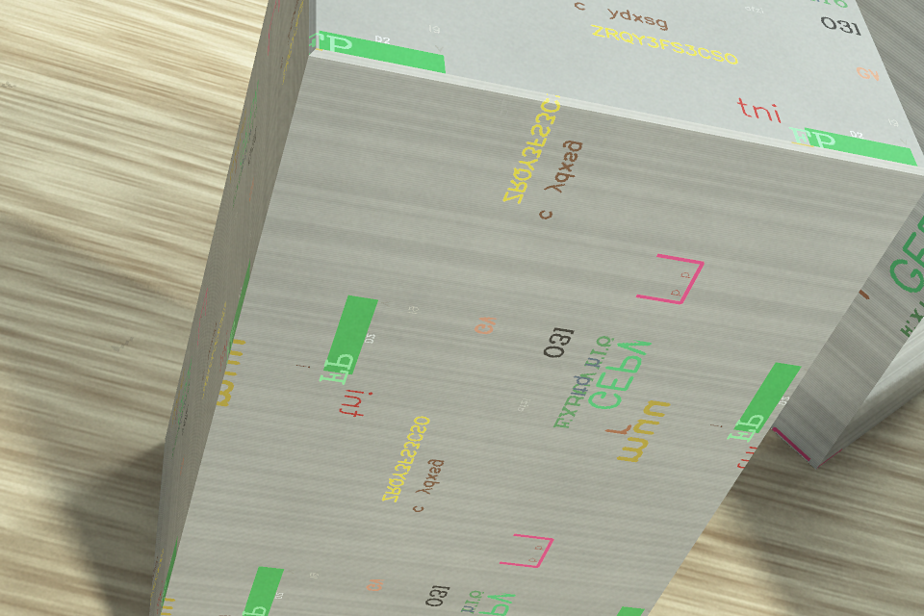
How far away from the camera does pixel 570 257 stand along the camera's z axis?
0.223m

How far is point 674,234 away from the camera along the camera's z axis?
8.69 inches

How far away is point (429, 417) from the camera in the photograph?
24.6cm

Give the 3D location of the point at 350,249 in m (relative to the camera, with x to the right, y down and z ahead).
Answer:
(-0.016, -0.008, 0.218)

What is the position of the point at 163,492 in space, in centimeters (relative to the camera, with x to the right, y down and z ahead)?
(-6.3, 3.9, 32.1)

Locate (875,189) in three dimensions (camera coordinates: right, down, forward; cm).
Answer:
(5.9, -1.7, 21.7)

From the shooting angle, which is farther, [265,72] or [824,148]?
[265,72]

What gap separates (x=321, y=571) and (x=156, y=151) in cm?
17.0

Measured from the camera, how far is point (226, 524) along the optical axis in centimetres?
26.2

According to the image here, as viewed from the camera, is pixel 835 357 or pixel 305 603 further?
pixel 835 357

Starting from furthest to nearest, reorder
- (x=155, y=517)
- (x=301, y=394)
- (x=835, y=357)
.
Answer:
(x=835, y=357) > (x=155, y=517) > (x=301, y=394)

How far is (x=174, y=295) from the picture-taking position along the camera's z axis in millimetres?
372

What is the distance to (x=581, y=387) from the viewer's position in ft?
0.798

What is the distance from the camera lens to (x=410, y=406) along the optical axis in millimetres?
244

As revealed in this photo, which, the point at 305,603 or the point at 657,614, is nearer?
the point at 305,603

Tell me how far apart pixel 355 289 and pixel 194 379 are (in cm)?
7.3

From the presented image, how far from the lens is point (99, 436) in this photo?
0.335 metres

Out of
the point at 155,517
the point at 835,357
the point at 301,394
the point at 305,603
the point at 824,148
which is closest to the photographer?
the point at 824,148

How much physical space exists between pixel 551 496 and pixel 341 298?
6.1 centimetres

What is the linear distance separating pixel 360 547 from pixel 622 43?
0.105m

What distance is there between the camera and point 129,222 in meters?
0.385

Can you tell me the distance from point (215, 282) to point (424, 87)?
0.091m

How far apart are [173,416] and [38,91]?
0.130m
